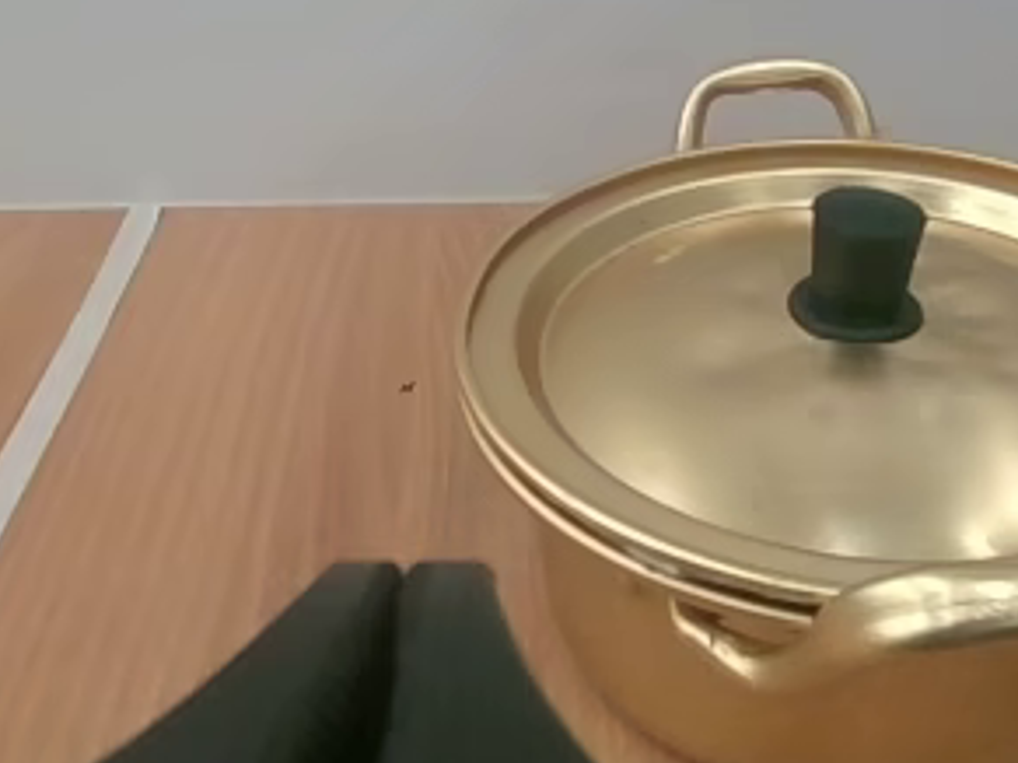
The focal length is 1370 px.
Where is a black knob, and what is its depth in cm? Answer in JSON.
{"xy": [851, 299], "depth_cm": 27.4}
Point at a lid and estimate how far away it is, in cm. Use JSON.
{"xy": [802, 369], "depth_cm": 26.9}
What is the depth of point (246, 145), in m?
0.490
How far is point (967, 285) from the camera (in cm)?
29.8
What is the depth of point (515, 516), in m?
0.346
